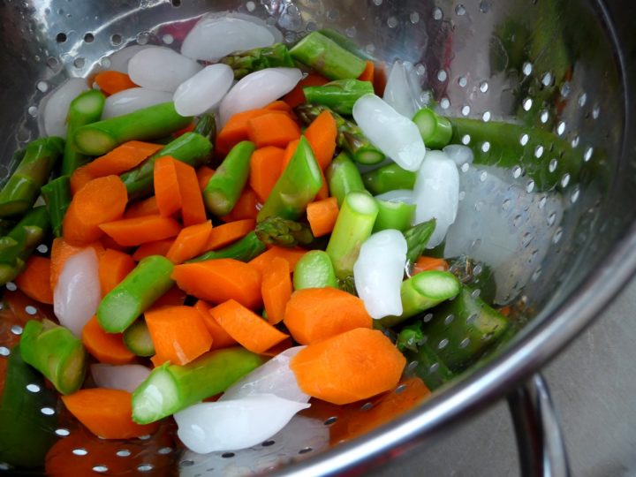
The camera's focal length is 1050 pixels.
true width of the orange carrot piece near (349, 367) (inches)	0.8
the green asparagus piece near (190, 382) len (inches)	1.7
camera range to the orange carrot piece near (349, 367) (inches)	12.6
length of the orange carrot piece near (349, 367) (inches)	1.3
